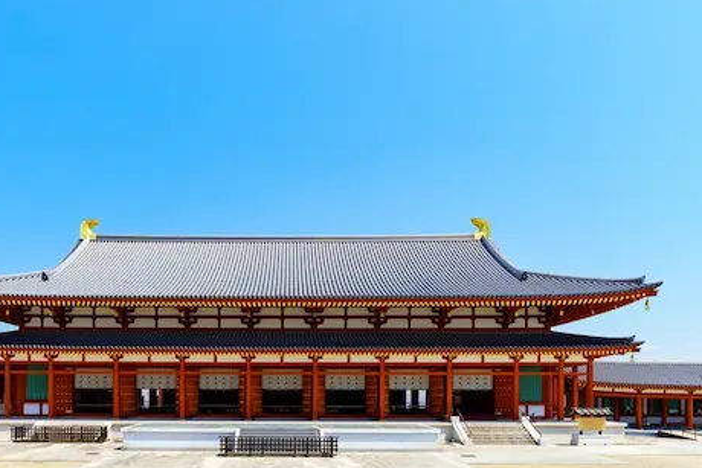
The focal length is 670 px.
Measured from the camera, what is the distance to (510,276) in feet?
119

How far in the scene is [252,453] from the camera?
83.5 ft

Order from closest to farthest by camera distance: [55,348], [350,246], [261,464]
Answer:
[261,464], [55,348], [350,246]

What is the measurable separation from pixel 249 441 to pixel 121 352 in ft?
29.4

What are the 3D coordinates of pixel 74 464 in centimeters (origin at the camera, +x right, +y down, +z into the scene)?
(-953, 793, 2278)

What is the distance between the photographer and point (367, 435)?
28.4 meters

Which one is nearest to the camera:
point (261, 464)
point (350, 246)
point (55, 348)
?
point (261, 464)

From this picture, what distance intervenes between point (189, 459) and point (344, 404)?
35.9ft

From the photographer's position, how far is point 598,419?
34093 millimetres

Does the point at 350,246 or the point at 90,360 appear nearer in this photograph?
the point at 90,360

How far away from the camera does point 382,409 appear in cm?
3243

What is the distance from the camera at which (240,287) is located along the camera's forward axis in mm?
34343

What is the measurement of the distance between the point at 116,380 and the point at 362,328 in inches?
483

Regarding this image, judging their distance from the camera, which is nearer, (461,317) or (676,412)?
(461,317)

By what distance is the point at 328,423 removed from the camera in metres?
31.3

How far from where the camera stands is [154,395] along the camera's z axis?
1313 inches

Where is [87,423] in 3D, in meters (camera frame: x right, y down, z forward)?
(-11.85, 8.53, 29.73)

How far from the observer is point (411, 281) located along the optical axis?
35.5m

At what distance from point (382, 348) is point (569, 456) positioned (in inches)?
345

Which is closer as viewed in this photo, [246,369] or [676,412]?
[246,369]

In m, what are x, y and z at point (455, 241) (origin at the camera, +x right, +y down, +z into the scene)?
(6.40, 0.48, 42.76)

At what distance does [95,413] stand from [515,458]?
1945cm

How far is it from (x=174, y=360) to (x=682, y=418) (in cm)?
3202
